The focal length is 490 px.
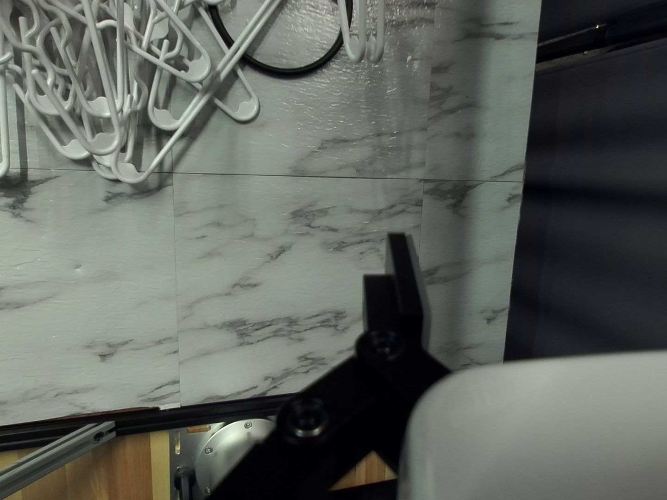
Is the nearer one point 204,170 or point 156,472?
point 204,170

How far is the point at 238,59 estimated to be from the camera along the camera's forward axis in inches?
21.10

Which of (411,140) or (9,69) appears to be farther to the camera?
(411,140)

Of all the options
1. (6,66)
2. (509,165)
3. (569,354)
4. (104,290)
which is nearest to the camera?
(6,66)

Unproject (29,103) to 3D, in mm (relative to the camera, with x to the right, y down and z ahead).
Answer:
(-297, -143, 487)

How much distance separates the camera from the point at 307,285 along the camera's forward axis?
620 millimetres

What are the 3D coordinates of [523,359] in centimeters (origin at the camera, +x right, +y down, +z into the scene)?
(34.5, 19.9, 88.5)

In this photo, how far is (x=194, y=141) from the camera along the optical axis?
0.546 meters

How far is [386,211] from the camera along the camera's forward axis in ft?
2.086

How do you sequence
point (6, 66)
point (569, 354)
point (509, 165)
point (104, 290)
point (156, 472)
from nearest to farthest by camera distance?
point (6, 66) < point (104, 290) < point (156, 472) < point (509, 165) < point (569, 354)

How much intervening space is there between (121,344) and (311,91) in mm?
365

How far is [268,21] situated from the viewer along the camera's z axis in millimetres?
549

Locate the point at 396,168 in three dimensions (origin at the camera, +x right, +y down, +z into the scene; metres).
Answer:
(0.081, -0.105, 0.629)

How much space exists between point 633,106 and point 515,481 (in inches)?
28.66

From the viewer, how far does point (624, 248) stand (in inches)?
26.53

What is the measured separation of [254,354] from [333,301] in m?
0.119

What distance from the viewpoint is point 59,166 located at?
0.508 meters

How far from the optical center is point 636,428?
6.4 centimetres

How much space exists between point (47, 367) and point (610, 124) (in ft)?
2.541

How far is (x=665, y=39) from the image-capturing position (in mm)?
599

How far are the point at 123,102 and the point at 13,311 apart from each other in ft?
0.812

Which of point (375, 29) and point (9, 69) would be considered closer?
point (9, 69)

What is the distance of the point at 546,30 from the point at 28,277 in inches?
32.06
